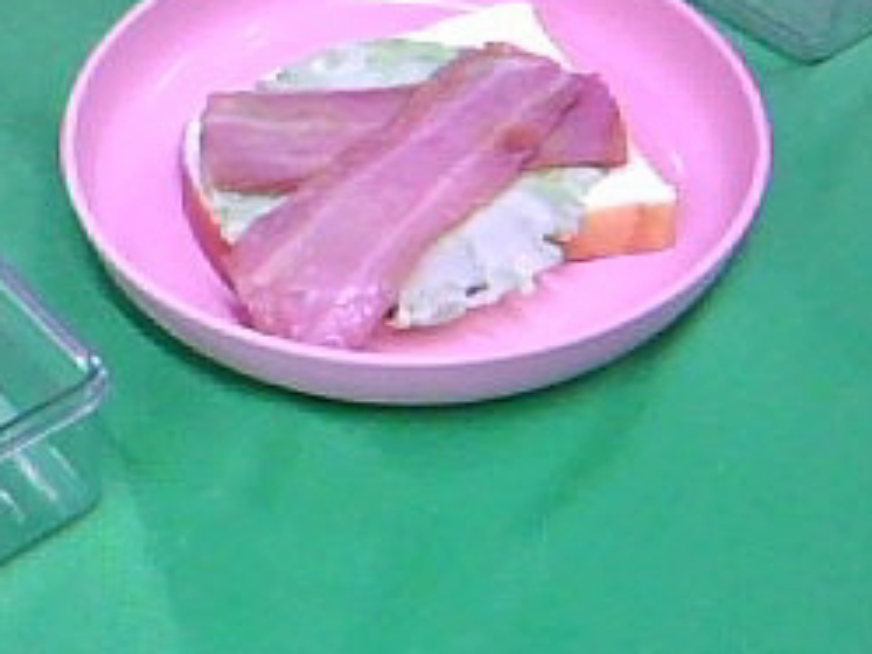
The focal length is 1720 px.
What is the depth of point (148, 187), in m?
0.535
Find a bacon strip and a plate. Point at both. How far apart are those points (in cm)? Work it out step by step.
Bacon strip: at (320, 271), depth ≈ 48.5 cm
Plate: at (243, 12), depth ≈ 57.5 cm
Difference across the image ≈ 10.1 cm
Depth difference = 57.5 − 48.5 = 9.0 cm
Distance = √(difference across the image² + depth difference²) = √(10.1² + 9.0²) = 13.5 cm
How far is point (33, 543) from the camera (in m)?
0.455
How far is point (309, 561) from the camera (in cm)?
45.1
